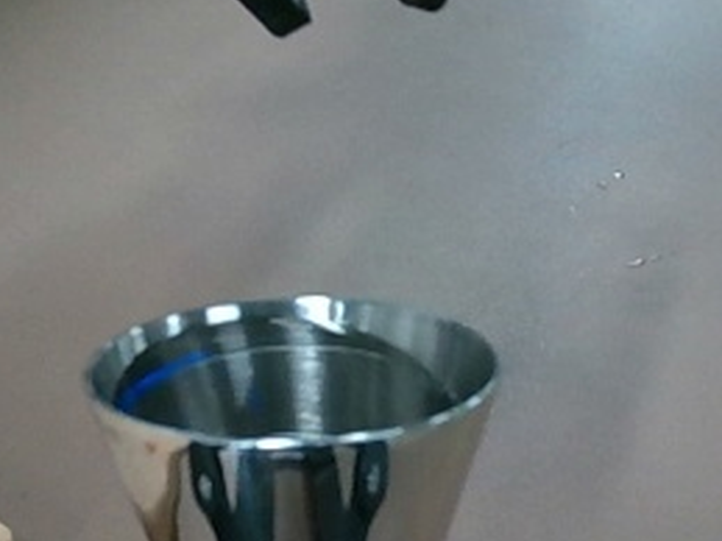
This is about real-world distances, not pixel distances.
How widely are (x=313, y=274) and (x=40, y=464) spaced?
118 millimetres

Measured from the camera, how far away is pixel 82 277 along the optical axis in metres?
0.335

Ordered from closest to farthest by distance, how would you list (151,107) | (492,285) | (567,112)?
1. (492,285)
2. (151,107)
3. (567,112)

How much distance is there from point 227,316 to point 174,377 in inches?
0.39

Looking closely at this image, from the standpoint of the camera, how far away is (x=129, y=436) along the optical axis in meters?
0.106

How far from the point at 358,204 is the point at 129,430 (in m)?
0.292

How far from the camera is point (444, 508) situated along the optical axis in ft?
0.372

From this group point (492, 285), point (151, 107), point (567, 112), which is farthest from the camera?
point (567, 112)

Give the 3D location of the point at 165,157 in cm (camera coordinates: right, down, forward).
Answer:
(-7.1, -4.0, 39.7)

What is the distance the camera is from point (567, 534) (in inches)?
11.32

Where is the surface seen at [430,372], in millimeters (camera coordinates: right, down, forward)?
(8, 12, 128)

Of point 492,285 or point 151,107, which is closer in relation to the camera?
point 492,285

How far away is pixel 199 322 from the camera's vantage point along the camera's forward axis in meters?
0.128

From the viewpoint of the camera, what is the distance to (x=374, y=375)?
13.0 cm

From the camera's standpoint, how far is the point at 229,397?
0.419ft

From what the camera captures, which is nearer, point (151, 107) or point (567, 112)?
point (151, 107)

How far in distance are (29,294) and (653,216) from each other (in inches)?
9.44

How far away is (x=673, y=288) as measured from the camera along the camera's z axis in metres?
0.389

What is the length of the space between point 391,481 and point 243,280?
0.813 feet

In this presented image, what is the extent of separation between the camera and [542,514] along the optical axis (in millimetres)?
291

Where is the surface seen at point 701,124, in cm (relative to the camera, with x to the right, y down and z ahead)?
(15.6, -6.7, 49.9)

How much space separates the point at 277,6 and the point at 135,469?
0.531 feet
